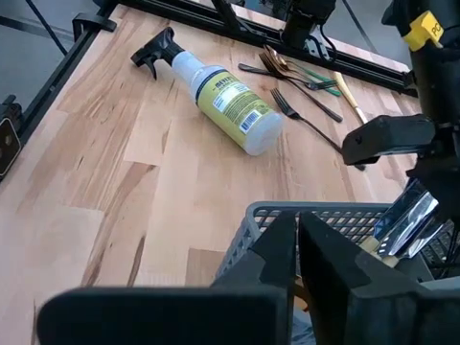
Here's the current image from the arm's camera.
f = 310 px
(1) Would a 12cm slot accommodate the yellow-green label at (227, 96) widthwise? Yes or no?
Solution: Yes
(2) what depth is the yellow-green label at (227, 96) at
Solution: It's roughly 410mm from the lens.
